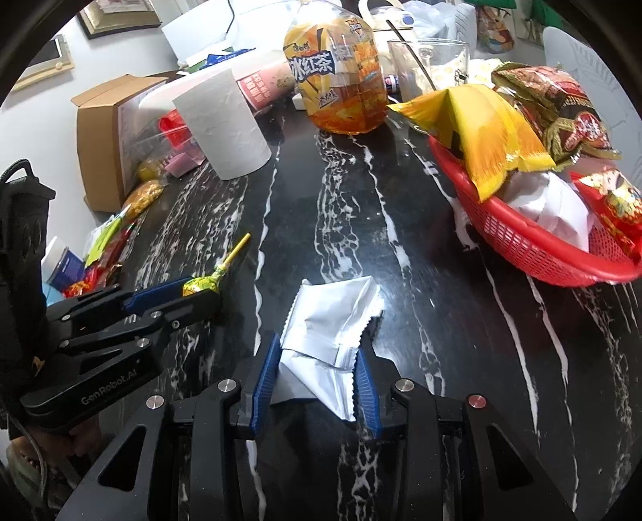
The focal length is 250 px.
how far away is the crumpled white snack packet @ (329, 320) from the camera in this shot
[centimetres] 10
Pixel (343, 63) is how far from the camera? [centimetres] 17
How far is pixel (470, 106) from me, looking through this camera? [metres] 0.07
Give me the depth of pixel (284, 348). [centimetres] 10
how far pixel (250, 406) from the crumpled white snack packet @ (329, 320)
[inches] 2
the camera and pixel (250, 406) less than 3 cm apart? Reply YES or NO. NO
